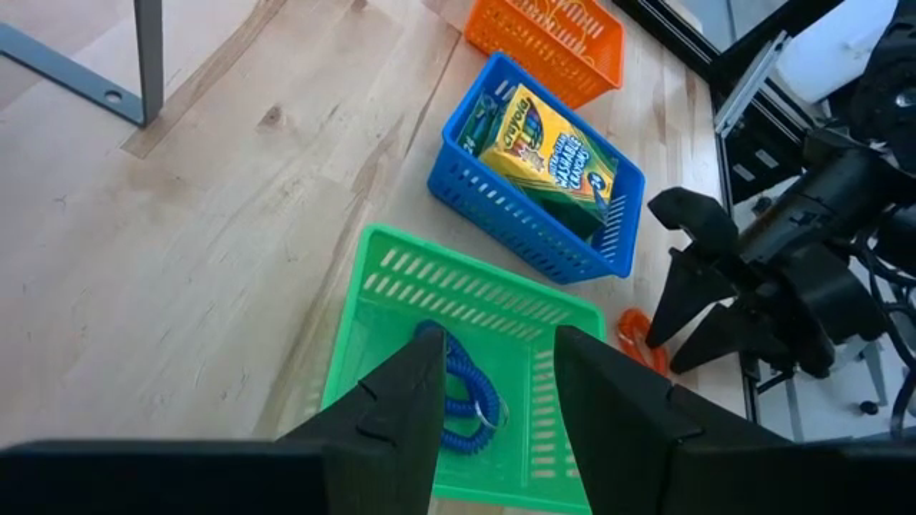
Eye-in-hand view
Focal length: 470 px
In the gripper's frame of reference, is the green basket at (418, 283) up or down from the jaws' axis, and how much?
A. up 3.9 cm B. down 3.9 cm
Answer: B
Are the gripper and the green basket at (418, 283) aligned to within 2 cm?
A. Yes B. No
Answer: B
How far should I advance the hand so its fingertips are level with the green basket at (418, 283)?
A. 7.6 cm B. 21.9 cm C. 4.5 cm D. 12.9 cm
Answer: D
